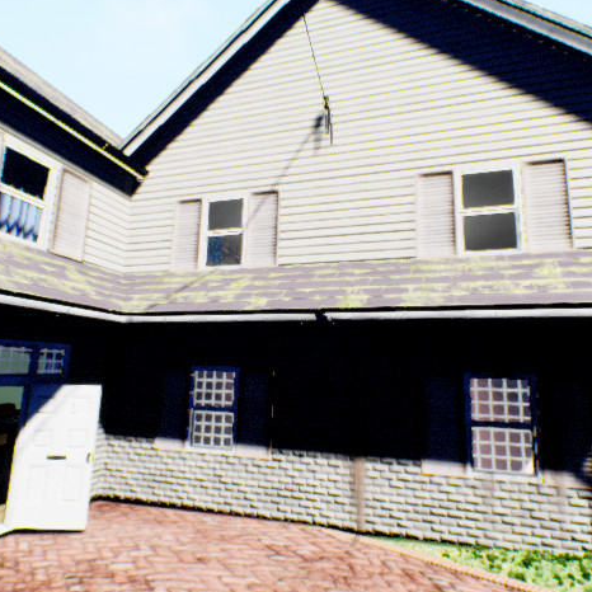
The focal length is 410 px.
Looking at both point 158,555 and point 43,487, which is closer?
point 158,555

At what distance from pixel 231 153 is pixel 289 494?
6.80 metres

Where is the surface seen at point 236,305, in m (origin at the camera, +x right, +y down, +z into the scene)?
(-0.96, 0.15, 6.72)

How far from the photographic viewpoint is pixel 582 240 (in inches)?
247

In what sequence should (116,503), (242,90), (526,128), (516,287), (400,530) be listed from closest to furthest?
(516,287) < (400,530) < (526,128) < (116,503) < (242,90)

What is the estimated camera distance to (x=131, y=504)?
8.01 meters

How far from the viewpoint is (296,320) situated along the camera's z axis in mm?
6081

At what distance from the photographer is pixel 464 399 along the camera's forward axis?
641cm

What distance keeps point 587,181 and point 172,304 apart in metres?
7.20

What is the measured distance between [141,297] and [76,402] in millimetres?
2061

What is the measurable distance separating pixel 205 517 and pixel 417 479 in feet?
12.4

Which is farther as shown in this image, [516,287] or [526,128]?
[526,128]

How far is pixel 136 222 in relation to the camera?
30.1 feet

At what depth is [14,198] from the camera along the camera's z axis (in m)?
7.24

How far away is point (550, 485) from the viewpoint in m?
5.86

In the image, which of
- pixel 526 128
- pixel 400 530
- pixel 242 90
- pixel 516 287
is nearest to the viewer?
pixel 516 287

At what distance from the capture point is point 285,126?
838cm

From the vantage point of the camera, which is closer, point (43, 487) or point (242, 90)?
point (43, 487)

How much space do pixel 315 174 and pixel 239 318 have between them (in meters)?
3.41

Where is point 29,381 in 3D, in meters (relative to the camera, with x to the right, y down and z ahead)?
(-4.40, 1.42, 6.89)

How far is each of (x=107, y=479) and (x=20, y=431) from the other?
2.20m

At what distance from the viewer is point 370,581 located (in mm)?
4963

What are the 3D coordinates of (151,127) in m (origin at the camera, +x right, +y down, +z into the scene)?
(-3.13, -3.68, 8.97)
